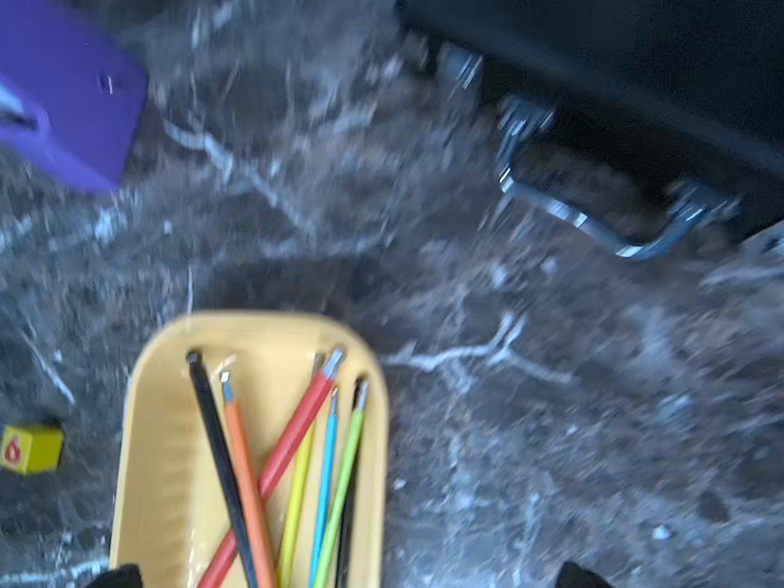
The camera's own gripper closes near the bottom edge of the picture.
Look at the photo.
The black briefcase, left of the hand or right of it? right
How big a vertical shift, in the end effector's frame, aims the gripper at the black briefcase (cm)? 10.0 up
How far forward along the gripper's pointing direction does the black briefcase sit relative to the gripper's fingertips (cm)? 15.9
